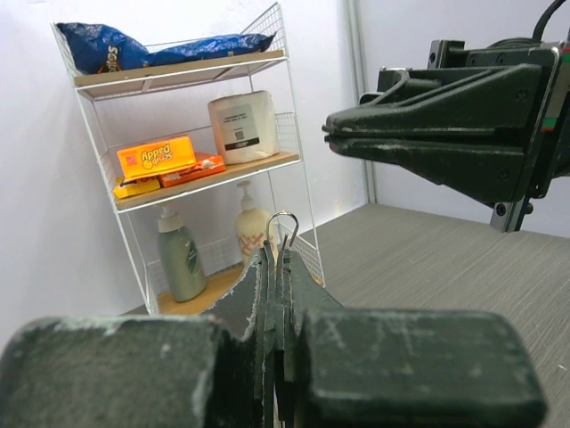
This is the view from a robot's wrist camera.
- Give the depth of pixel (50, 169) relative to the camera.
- About 23.9 inches.
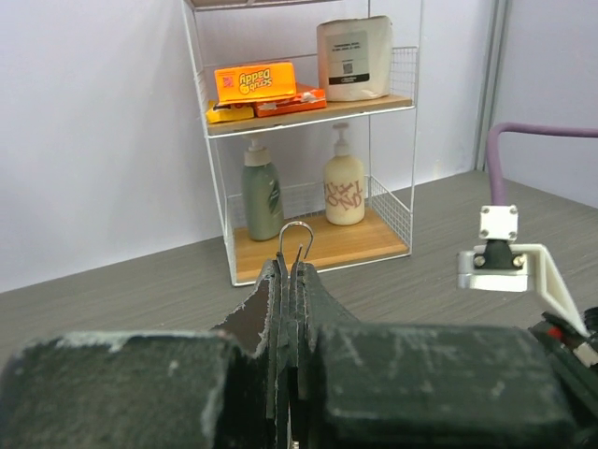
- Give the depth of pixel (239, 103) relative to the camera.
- About 19.4 inches.
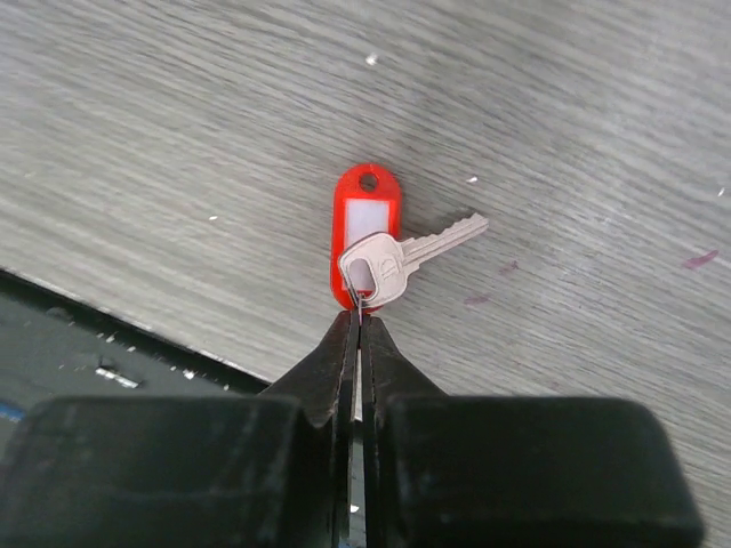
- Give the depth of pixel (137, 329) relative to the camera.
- About 7.3 inches.
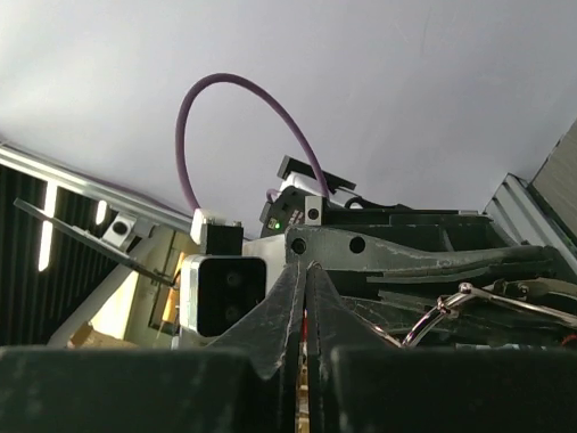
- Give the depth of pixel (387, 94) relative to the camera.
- About 26.3 inches.
